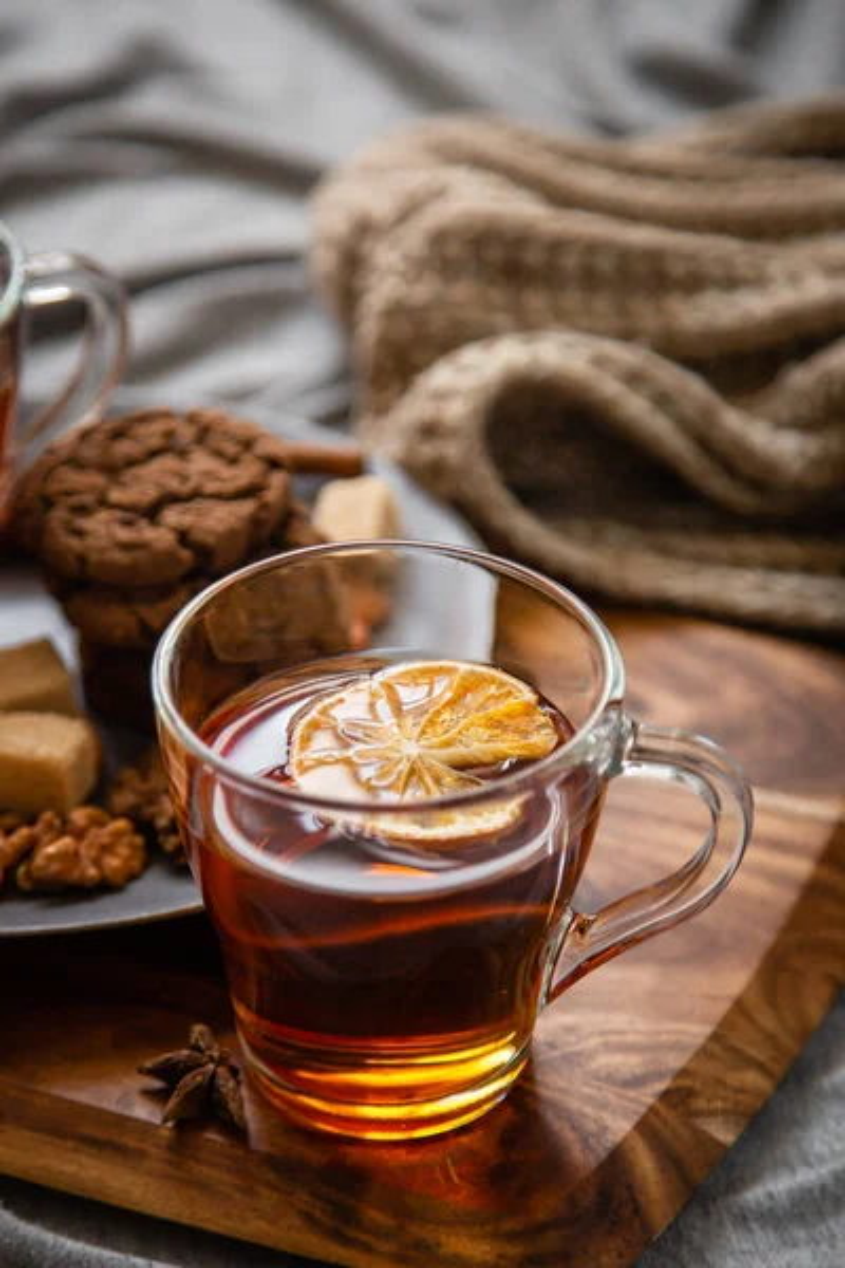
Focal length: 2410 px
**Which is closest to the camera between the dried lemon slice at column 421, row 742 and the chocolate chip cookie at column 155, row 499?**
The closer one is the dried lemon slice.

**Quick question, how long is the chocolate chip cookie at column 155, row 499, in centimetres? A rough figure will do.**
Maybe 6cm.

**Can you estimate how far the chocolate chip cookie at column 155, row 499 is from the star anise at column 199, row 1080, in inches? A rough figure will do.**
5in or so.

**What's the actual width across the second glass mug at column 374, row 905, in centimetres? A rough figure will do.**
Just about 10cm.

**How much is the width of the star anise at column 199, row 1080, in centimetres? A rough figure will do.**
roughly 2cm

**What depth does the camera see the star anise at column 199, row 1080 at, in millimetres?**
I'd estimate 449mm.

